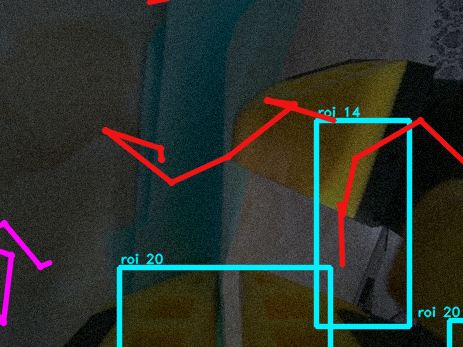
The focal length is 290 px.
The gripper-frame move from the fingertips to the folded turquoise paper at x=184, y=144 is 0.5 inches left, 1.7 inches up and 0.3 inches forward.
